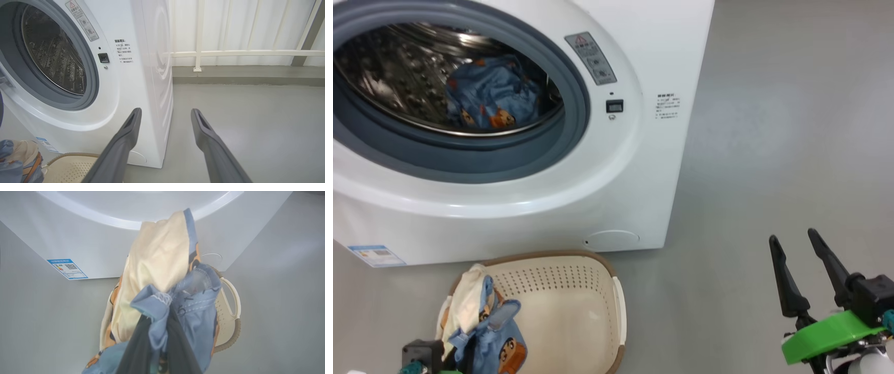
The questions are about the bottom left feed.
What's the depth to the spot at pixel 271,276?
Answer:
48.7 cm
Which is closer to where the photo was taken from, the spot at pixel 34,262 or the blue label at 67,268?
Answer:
the blue label at 67,268
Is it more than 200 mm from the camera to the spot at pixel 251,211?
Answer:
yes
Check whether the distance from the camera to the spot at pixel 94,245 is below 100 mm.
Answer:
no
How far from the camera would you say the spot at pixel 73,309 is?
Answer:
39.3 cm
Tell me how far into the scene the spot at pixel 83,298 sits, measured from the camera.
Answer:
41.1 cm
